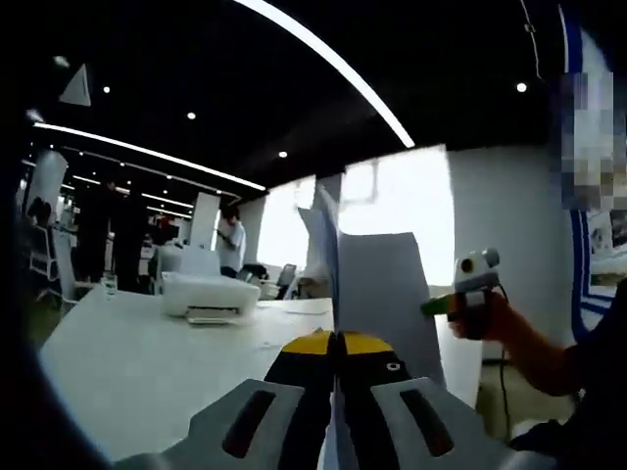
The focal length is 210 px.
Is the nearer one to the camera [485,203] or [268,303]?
[268,303]

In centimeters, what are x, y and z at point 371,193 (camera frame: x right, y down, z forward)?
(57.7, -62.2, 291.8)

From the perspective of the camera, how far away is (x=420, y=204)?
7.919 ft

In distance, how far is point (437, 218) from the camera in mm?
2242

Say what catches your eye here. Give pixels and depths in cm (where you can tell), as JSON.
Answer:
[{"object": "white table", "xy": [127, 362]}, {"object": "white printer", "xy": [209, 294], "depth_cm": 67.9}]

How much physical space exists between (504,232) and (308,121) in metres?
2.838

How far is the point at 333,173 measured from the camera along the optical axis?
3445 mm

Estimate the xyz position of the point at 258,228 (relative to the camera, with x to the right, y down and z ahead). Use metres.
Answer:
(-1.769, -0.185, 4.746)

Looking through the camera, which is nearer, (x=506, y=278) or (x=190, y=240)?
(x=506, y=278)

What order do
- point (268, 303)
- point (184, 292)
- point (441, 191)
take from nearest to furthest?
point (184, 292), point (268, 303), point (441, 191)

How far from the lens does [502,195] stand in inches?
67.07

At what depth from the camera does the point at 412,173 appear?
2541 millimetres

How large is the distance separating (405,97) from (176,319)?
2.735 m

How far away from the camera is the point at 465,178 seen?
2.037 metres

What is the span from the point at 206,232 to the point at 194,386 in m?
5.555

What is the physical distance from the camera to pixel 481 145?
1919mm

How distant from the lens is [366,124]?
8.284 ft

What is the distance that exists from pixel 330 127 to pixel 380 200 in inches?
49.83
